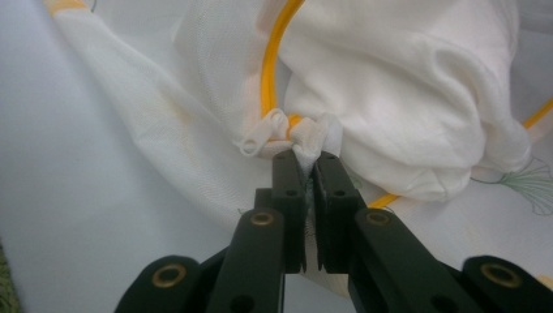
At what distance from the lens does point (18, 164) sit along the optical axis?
0.509 ft

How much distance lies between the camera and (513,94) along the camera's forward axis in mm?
230

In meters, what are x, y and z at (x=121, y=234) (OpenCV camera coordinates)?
(-0.080, 0.040, 0.145)

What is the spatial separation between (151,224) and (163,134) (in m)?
0.05

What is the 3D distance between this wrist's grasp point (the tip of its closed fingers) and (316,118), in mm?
28

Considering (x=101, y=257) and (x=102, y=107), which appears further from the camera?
(x=102, y=107)

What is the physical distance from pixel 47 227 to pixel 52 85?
0.302ft

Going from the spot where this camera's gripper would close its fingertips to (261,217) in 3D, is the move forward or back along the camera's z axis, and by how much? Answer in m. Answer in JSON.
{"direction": "back", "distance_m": 0.040}

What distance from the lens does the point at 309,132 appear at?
0.11 meters

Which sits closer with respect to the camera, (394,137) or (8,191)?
(394,137)

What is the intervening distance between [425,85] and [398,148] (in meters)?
0.03

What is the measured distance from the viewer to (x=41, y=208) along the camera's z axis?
146 mm

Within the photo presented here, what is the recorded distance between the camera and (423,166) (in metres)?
0.12

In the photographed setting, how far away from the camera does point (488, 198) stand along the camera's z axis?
0.600 feet

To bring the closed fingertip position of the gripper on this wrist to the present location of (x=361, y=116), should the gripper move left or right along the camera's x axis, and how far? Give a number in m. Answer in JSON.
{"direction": "right", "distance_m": 0.026}

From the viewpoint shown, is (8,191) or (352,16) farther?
(8,191)

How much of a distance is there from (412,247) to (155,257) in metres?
0.12

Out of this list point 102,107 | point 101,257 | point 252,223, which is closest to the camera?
point 252,223

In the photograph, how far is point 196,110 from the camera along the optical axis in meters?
0.14

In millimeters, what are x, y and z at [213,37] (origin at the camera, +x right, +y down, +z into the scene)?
(-22, -41, 97)

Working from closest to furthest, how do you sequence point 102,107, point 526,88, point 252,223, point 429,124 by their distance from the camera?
point 252,223
point 429,124
point 102,107
point 526,88

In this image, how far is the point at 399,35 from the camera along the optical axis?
10.5cm

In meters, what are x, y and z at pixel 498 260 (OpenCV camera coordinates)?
(0.046, 0.021, 0.058)

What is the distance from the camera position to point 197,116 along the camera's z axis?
14.0cm

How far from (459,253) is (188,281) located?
0.552 feet

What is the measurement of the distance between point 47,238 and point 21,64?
121mm

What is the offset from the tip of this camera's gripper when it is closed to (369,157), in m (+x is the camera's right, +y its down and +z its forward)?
(0.032, -0.007, 0.012)
